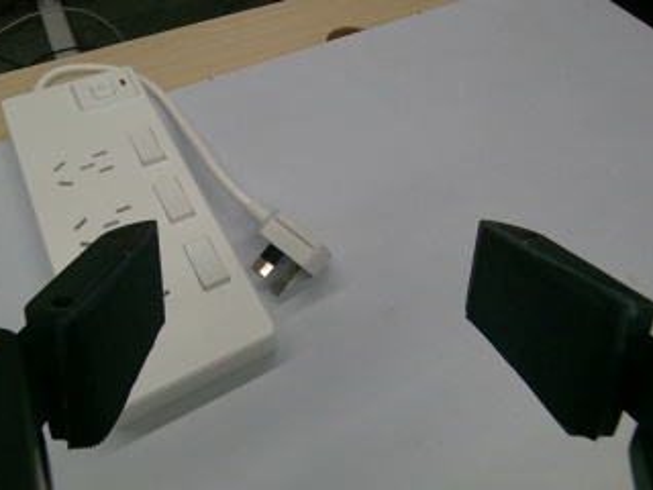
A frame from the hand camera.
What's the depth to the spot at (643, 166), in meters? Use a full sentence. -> From the viewpoint of this photo, the spot at (643, 166) is 0.338 m away.
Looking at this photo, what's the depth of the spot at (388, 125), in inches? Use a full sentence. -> Relative to the camera, the spot at (388, 125) sits at a depth of 12.8 in.
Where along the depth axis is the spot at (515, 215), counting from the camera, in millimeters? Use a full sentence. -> Measured from the camera, the spot at (515, 215) is 298 mm away.
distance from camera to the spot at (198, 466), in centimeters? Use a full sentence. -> Looking through the camera, the spot at (198, 466) is about 19.6 cm away.
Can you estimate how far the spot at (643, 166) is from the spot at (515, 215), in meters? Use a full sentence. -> The actual distance between the spot at (515, 215) and the spot at (643, 166) is close to 0.119 m.
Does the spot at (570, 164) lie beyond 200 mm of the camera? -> yes
